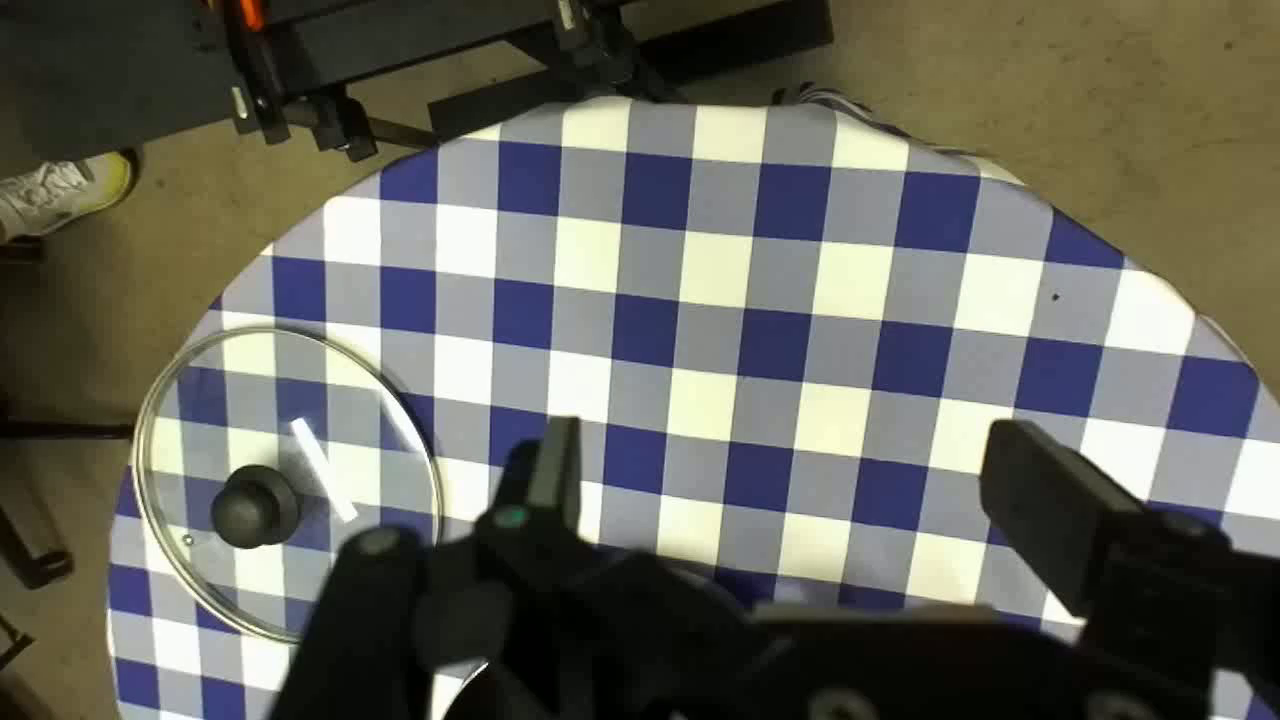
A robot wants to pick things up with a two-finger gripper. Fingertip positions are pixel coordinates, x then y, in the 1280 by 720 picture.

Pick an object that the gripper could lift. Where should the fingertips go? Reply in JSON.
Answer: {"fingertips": [[238, 451], [300, 548]]}

